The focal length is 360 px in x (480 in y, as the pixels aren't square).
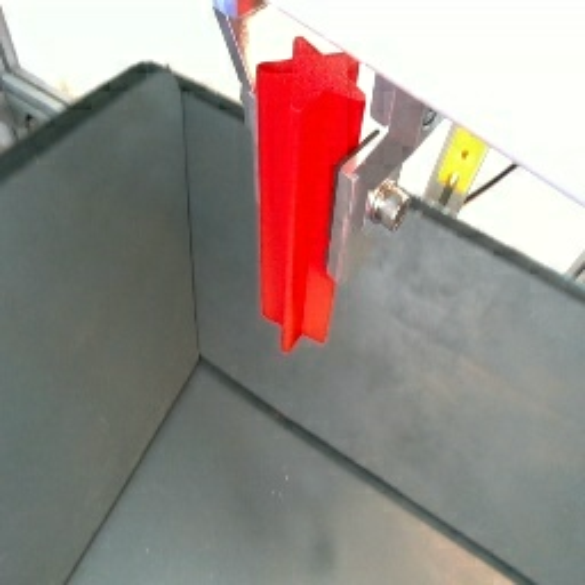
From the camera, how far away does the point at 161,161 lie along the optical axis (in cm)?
37.8

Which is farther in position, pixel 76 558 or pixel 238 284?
pixel 238 284

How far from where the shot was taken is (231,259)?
0.39 m

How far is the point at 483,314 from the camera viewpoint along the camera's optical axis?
33.6cm

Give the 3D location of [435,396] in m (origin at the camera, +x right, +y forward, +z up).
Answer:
(0.146, 0.347, -0.074)

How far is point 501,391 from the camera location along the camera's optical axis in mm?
334

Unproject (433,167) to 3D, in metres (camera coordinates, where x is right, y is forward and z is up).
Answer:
(0.175, 0.423, 0.113)

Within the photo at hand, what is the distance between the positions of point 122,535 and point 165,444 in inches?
2.72

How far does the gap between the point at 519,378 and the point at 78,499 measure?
40.0 centimetres

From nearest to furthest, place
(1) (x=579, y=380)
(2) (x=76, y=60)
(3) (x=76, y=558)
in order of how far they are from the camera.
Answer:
(3) (x=76, y=558) < (1) (x=579, y=380) < (2) (x=76, y=60)

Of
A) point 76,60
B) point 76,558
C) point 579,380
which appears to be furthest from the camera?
point 76,60

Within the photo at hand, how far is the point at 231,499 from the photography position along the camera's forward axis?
342mm

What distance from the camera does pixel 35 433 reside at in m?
0.28

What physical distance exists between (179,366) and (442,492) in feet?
0.93

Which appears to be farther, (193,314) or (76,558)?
(193,314)

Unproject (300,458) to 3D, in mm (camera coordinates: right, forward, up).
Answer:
(16, 371, -127)

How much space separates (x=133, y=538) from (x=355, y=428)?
220mm

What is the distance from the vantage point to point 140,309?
1.149 feet

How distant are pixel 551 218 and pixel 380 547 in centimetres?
37.7

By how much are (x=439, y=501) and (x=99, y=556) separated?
31.5 centimetres

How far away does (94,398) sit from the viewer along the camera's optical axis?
313 millimetres

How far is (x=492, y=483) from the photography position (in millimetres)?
337

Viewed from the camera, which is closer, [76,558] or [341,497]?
[76,558]
